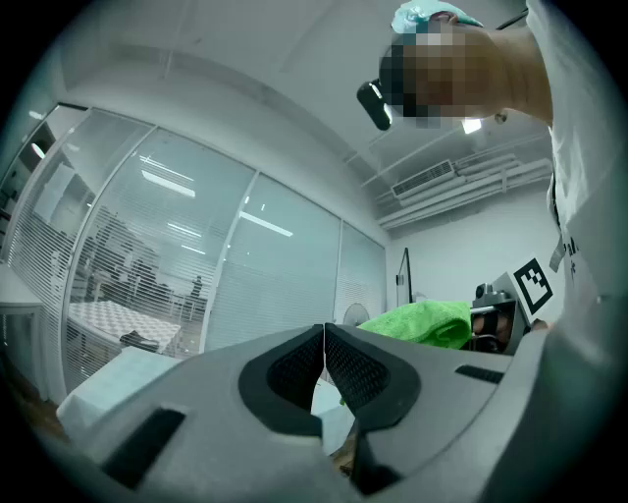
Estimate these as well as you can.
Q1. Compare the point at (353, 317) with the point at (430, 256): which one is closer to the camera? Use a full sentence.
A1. In the depth comparison of the point at (353, 317) and the point at (430, 256), the closer one is the point at (353, 317).

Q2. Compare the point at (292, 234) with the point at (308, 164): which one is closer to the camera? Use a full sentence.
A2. In the depth comparison of the point at (292, 234) and the point at (308, 164), the closer one is the point at (292, 234).

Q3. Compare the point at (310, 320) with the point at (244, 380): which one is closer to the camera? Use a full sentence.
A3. In the depth comparison of the point at (310, 320) and the point at (244, 380), the closer one is the point at (244, 380).

